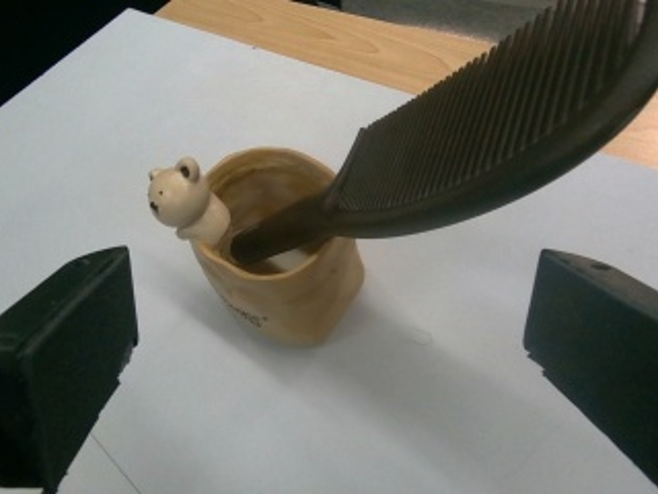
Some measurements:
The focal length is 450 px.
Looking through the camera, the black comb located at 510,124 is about 10.1 cm away.
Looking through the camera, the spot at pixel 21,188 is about 34.7 cm away.
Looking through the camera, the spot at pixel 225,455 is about 21.4 cm away.
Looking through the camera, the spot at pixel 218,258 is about 18.5 cm away.
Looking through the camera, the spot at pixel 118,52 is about 43.2 cm away.
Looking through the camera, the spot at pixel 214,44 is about 41.1 cm away.
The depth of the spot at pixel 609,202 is 26.0 cm.
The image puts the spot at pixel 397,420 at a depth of 21.3 cm.
